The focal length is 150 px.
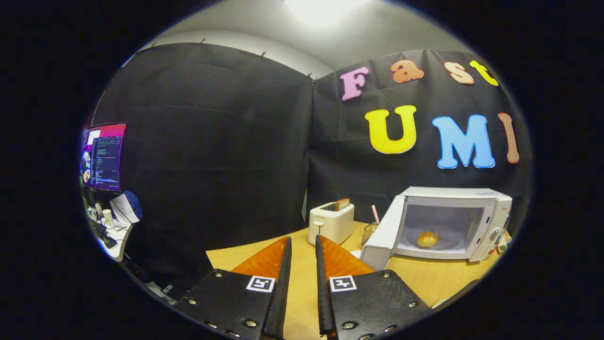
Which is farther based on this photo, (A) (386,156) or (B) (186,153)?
(A) (386,156)

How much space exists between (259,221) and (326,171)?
0.54 metres

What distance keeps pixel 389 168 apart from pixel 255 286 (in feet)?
2.61

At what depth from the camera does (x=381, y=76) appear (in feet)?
2.27

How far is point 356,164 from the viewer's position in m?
0.84

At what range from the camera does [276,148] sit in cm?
89.1

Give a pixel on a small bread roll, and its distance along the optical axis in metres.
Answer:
[427,239], 0.321 metres

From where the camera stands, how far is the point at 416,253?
0.32 meters

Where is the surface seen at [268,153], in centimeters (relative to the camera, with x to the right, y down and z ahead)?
(-21.7, -15.0, 86.0)

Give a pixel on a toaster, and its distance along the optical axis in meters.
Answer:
(331,221), 0.470 meters

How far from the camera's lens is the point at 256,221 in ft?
2.73

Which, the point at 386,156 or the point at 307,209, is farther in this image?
the point at 307,209

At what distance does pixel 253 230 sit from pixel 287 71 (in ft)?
4.18

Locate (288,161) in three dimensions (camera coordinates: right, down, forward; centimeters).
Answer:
(-11.2, -10.5, 94.7)

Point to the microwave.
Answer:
[448,224]

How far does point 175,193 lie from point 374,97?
1.23 metres

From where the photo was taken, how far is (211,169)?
66.4cm

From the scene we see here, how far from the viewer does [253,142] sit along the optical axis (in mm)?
798

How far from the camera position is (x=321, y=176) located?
1.00m

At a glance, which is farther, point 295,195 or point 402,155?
point 295,195
